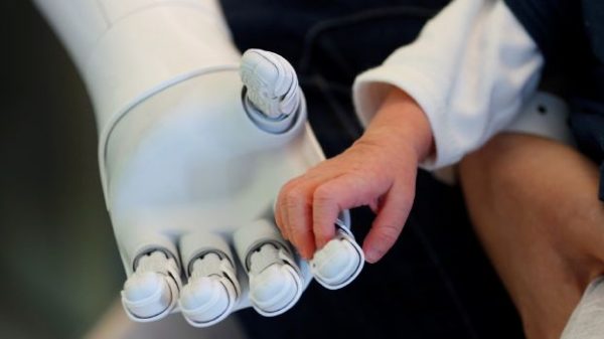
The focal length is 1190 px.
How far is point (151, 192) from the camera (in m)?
0.433
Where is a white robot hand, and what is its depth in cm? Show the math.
Position in the image: (217, 196)
Endpoints: (207, 325), (248, 51)
Span in the image = √((248 - 207)² + (325 - 51)²) = 277 px
Physical span ≈ 10.0 cm
Depth = focal length × physical span / span in the image = 1190 × 10.0 / 277 = 43.0 cm
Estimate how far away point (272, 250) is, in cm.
40.9
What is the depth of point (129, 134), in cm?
43.5
